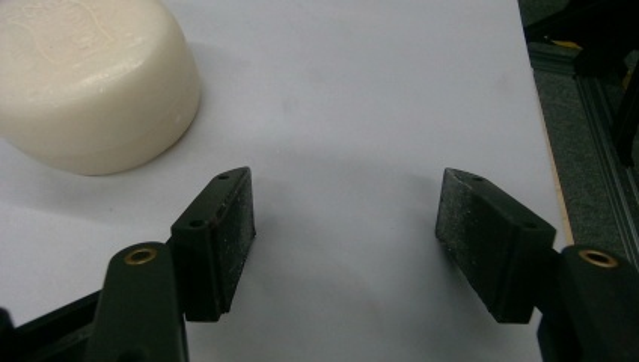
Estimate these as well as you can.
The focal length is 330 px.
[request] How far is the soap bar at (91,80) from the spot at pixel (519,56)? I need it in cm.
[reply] Approximately 17.2 cm.
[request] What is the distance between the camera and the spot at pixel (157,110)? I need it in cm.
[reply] It's about 10.2 cm away.
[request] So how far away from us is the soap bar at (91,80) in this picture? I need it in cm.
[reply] It's roughly 8.9 cm from the lens.
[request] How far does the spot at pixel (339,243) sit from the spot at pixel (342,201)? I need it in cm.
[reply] Around 1.5 cm.
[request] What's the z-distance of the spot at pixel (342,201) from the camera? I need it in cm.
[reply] About 11.5 cm.
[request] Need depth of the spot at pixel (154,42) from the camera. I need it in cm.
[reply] It's roughly 9.8 cm from the lens.
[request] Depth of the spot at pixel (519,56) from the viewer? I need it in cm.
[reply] Looks like 15.3 cm.
